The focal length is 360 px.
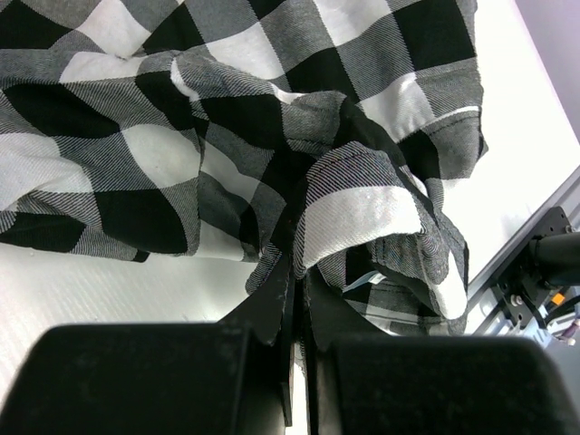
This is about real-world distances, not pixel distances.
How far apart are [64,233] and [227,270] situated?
0.343ft

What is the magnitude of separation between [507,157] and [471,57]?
1.004ft

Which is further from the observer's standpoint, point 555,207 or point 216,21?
point 555,207

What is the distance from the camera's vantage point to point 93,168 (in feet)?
0.67

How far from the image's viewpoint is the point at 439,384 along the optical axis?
0.100 ft

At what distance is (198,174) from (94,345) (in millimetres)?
202

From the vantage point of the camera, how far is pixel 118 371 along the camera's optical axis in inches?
1.26

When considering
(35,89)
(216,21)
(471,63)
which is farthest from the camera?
(216,21)

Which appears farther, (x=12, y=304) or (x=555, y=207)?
(x=555, y=207)

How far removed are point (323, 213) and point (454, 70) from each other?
15.9 cm

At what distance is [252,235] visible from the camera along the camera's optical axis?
0.754 feet

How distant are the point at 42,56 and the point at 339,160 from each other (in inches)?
7.18

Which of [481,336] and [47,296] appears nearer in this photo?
[481,336]

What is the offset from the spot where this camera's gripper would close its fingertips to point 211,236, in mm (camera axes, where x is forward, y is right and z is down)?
(94, -58, -6)

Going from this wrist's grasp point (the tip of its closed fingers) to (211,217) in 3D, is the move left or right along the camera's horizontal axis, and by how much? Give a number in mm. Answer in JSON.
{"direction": "left", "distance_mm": 57}

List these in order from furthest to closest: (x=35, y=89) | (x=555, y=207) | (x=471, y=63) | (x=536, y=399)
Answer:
(x=555, y=207), (x=471, y=63), (x=35, y=89), (x=536, y=399)

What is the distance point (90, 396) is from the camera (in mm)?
31

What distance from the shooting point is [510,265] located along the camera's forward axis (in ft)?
1.35

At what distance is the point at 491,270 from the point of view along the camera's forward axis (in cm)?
40.6

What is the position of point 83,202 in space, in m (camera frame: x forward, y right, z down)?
(0.201, -0.121, -0.009)

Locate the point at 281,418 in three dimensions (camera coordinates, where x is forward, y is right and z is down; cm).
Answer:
(7.3, -0.3, 4.2)

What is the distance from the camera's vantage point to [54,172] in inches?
7.54

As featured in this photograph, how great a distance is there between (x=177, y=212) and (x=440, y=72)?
0.19 metres

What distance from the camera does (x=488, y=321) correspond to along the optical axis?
387 millimetres

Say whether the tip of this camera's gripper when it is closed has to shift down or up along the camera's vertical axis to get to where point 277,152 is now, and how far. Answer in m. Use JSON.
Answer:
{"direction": "up", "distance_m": 0.053}

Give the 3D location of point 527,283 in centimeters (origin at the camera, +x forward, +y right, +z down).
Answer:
(41.2, 27.5, 7.7)

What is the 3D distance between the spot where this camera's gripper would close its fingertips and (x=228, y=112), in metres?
0.08
